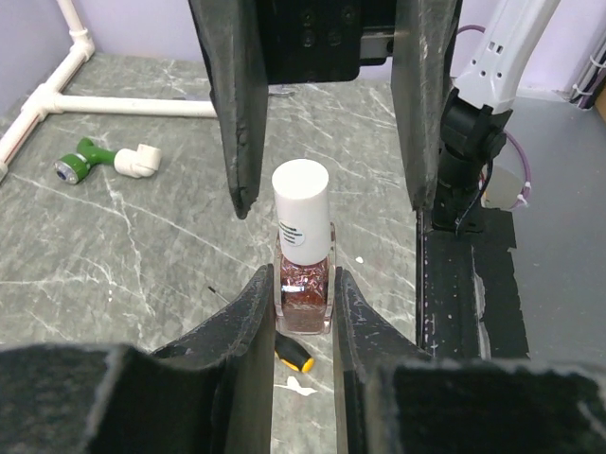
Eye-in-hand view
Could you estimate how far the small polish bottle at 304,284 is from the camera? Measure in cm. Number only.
13.2
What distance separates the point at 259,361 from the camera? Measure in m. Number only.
0.093
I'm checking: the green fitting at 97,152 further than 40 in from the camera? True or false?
false
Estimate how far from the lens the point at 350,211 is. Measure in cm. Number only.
57.6
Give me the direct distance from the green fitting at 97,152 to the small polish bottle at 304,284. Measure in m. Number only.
0.594
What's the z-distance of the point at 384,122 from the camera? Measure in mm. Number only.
701
